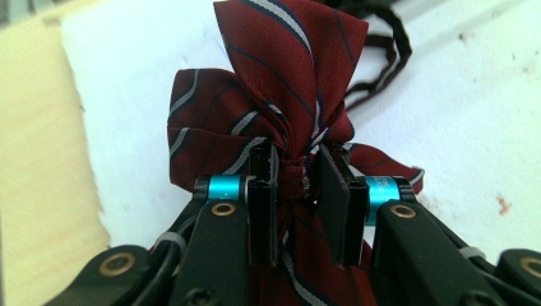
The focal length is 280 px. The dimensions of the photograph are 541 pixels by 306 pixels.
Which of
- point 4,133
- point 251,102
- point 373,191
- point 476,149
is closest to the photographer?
point 373,191

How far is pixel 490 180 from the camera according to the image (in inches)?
6.83

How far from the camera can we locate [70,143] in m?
0.233

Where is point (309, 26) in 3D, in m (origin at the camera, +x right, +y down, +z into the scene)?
(0.014, -0.045, 0.097)

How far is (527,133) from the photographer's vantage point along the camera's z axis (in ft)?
0.601

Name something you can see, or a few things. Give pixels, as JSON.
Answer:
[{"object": "striped bow tie", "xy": [287, 109]}]

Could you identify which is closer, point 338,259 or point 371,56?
point 338,259

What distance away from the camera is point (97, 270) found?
0.054 meters

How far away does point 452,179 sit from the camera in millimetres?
176

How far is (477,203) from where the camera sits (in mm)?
169

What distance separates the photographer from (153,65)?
24.9cm

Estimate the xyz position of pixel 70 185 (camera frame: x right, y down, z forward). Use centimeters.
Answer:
(-15.7, 2.6, 21.6)

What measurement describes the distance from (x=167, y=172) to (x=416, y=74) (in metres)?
0.202

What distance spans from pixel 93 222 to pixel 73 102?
0.413ft

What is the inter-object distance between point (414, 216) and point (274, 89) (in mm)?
62

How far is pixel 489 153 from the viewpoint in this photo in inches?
7.11

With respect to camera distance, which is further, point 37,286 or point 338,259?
point 37,286

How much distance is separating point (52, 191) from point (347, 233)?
0.240 meters
